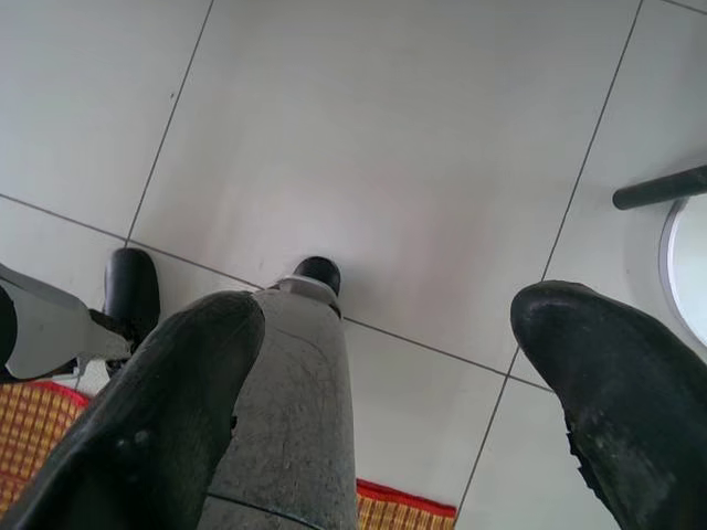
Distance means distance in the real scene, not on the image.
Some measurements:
For the log: distance between pixel x=245, y=300 and pixel x=625, y=44? 74.9cm
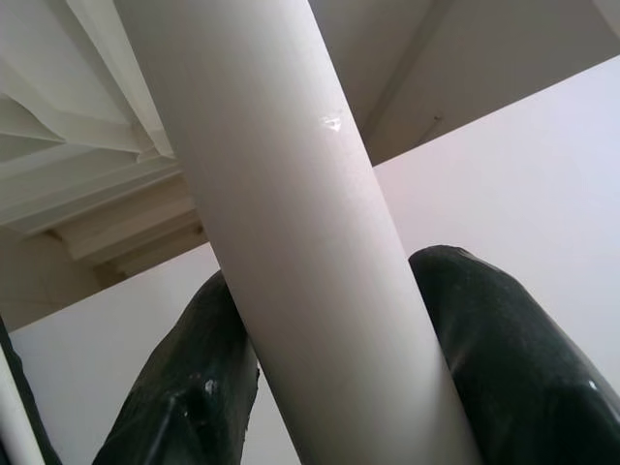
For the log: distance between pixel x=244, y=226 and pixel x=213, y=170? 1.0cm
